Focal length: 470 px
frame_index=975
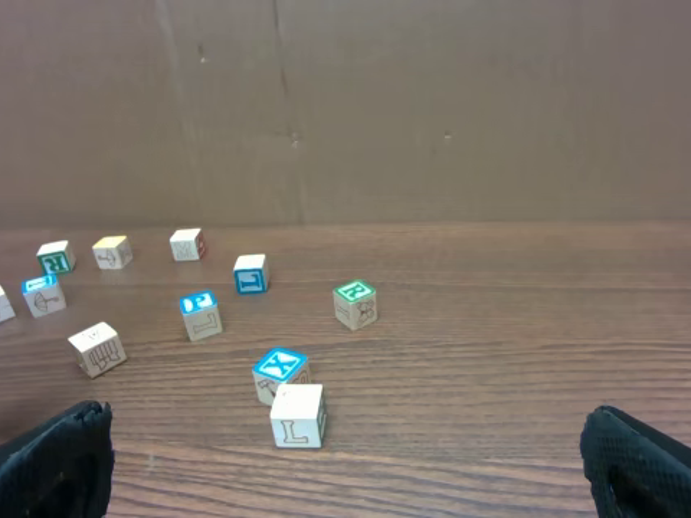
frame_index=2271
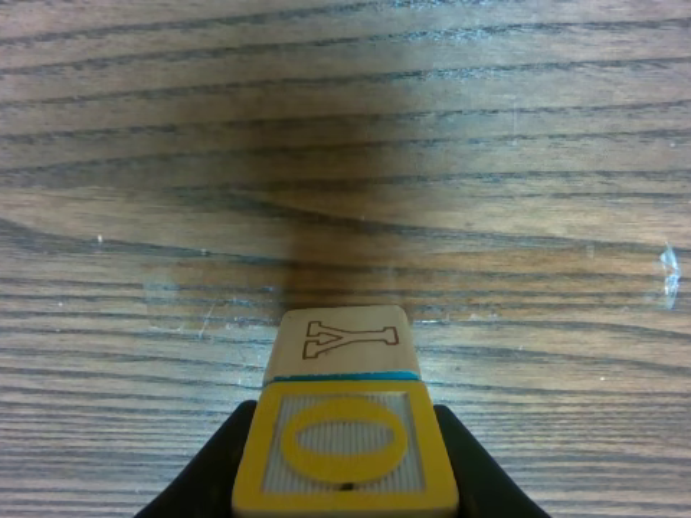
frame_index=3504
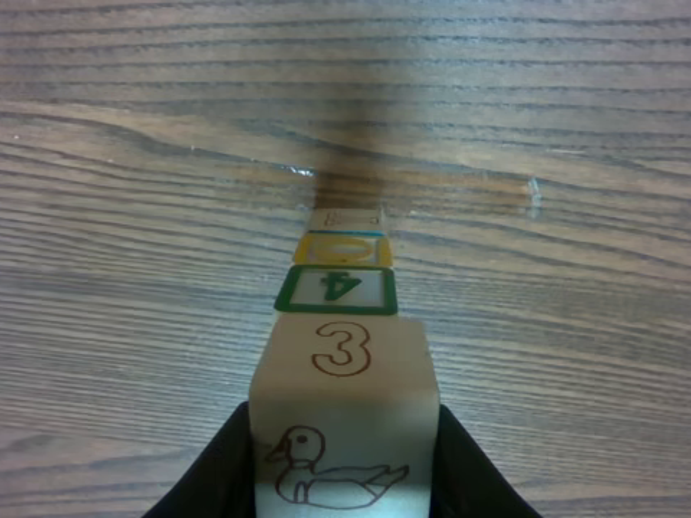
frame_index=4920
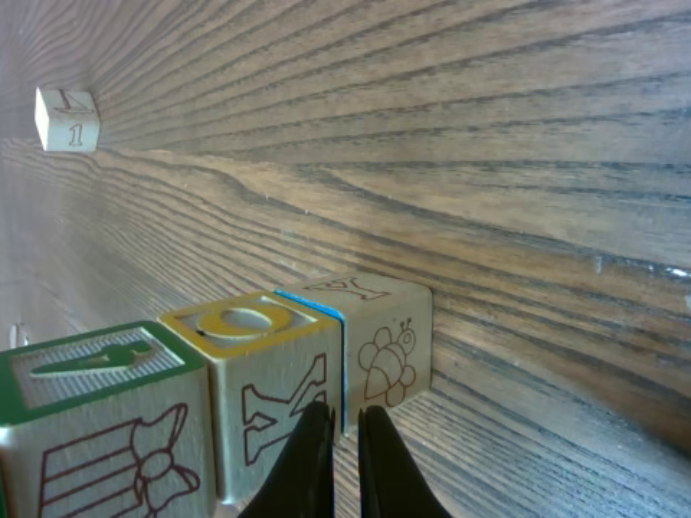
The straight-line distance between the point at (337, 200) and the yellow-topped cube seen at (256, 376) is 2.8in.
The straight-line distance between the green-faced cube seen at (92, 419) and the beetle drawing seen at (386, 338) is 2.4in.
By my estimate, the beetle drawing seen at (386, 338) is 4.3in from the camera.
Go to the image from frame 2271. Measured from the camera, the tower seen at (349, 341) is 3.9in away.
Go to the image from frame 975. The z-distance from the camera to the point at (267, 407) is 13.6in.
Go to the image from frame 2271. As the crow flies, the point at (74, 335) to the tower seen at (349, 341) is 2.8in.
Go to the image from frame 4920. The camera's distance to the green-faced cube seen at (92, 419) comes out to 2.7in.
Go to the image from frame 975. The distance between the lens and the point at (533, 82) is 20.7in.
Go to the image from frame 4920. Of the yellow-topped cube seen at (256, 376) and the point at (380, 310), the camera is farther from the point at (380, 310).
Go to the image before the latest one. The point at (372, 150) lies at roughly 7.2in from the camera.
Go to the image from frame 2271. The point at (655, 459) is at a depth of 5.1in.
